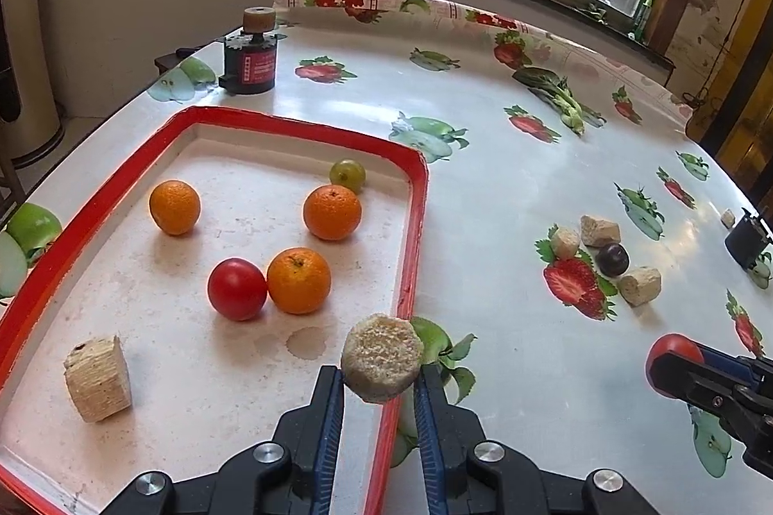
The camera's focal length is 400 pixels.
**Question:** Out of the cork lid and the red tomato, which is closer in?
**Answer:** The red tomato is closer.

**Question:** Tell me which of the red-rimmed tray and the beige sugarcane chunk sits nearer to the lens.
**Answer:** That's the beige sugarcane chunk.

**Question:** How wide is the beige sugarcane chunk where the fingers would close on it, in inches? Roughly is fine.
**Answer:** Close to 1 inch.

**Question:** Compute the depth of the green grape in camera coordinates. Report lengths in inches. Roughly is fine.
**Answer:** Somewhere near 11 inches.

